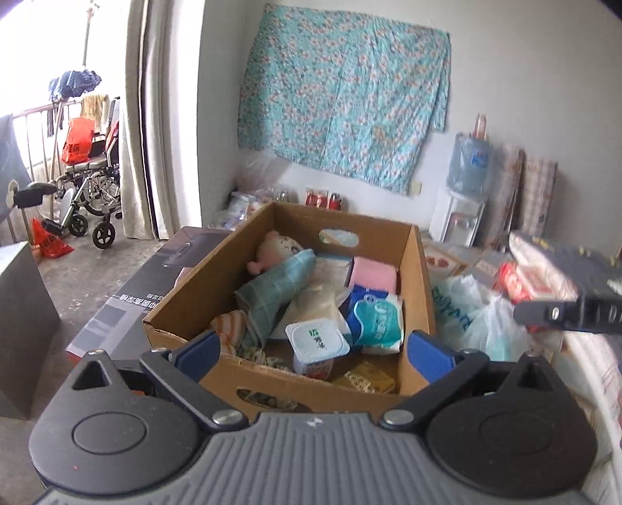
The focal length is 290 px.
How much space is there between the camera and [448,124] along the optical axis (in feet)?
4.892

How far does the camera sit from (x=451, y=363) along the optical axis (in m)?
0.084

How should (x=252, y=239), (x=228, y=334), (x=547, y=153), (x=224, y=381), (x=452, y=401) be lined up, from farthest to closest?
(x=547, y=153), (x=252, y=239), (x=228, y=334), (x=224, y=381), (x=452, y=401)

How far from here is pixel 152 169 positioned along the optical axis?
1.409 meters

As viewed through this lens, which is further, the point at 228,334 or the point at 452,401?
the point at 228,334

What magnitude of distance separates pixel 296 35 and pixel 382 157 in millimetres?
1024

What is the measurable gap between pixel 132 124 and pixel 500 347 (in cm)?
200.7

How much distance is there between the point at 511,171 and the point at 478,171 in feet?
0.834

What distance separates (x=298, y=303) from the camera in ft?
1.166

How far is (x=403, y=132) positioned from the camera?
5.234 ft

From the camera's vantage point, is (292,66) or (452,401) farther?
(292,66)

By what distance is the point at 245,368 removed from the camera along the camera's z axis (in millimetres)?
201

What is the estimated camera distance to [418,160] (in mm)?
1662

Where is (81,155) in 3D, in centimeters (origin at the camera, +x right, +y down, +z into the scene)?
(-169.6, -80.7, 150.5)

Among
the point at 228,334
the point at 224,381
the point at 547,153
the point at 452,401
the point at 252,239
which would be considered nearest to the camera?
the point at 452,401

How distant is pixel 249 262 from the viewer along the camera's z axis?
0.416 meters

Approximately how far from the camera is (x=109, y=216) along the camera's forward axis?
1.514 m

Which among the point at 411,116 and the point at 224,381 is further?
the point at 411,116

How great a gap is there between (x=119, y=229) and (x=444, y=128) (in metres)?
2.190

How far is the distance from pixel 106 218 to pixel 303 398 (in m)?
1.875

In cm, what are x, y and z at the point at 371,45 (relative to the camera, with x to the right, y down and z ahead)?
(35.5, -134.3, 137.1)

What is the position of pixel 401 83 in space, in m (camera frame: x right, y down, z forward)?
(0.530, -1.100, 1.442)

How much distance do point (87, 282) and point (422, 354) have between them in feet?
5.225
